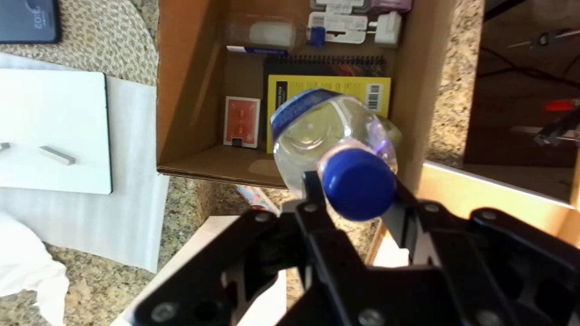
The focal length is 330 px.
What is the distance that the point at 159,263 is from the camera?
606 mm

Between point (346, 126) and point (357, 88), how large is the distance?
0.39m

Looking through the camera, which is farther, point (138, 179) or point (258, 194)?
point (258, 194)

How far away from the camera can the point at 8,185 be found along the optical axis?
1.907 feet

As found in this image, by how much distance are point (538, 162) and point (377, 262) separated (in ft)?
3.78

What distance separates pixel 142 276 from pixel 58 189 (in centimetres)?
21.3

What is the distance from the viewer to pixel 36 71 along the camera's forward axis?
0.54m

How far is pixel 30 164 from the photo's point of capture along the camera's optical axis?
1.860 ft

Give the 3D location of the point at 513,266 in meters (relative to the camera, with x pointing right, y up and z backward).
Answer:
(0.073, -0.034, -0.111)

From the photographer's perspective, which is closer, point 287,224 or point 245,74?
point 287,224

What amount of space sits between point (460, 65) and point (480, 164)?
0.99m

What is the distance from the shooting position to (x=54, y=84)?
0.54 metres

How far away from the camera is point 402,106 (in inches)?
19.66

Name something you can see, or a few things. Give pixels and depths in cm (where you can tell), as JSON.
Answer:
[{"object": "spiral notebook", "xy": [326, 67], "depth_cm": 59.4}, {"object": "blue cap", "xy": [359, 181], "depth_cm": 15.0}, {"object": "box", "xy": [186, 81], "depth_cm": 46.0}, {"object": "yellow book", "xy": [335, 86]}, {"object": "white plug", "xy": [387, 28], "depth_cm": 52.8}, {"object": "clear bottle", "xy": [308, 137]}]

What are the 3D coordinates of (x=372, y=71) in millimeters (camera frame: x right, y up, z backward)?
(141, 164, -587)

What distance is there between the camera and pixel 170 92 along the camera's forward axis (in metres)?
0.42

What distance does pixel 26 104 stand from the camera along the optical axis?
0.55 metres

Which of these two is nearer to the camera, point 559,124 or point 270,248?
point 270,248
